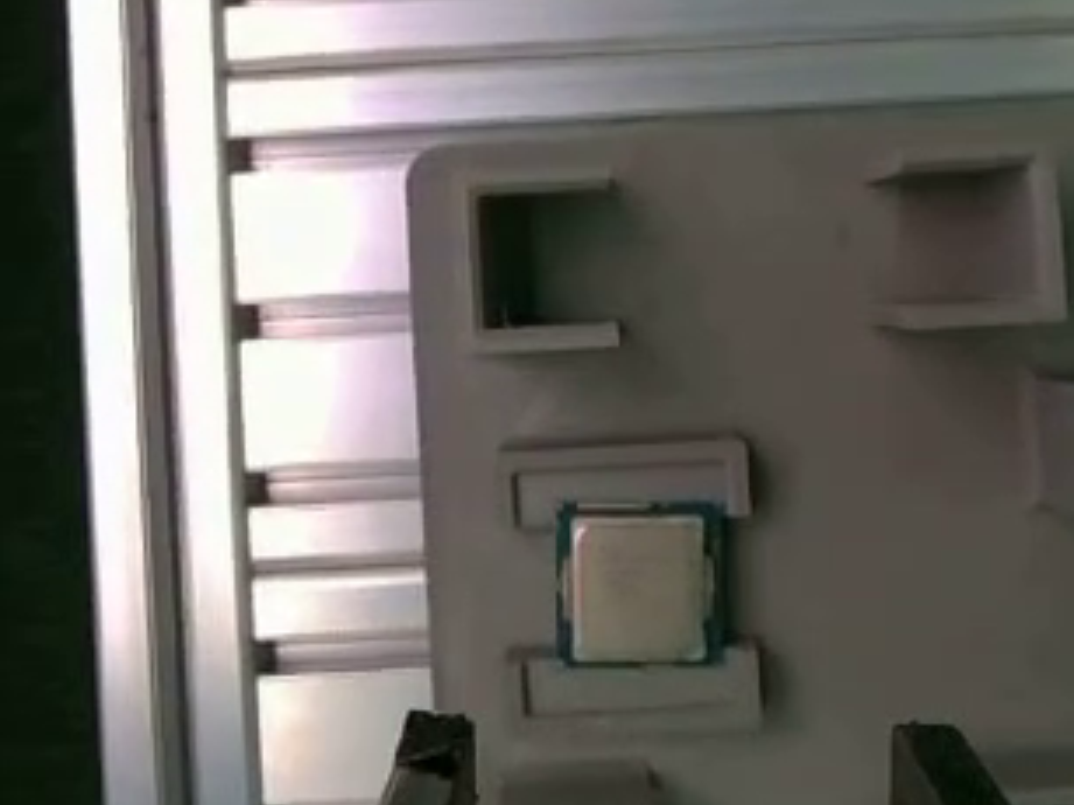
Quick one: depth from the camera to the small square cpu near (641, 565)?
About 31.0 centimeters.

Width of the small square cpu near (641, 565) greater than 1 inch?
Yes.

